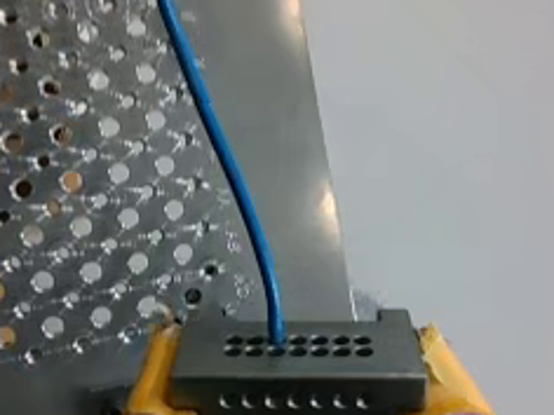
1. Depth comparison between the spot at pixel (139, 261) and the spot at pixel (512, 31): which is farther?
The spot at pixel (512, 31)
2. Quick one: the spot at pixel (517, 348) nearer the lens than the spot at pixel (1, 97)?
No
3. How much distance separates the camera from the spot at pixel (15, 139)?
29.7 centimetres
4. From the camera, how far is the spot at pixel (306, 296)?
32.1 centimetres
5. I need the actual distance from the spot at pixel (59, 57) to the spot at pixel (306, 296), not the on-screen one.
14.7 centimetres
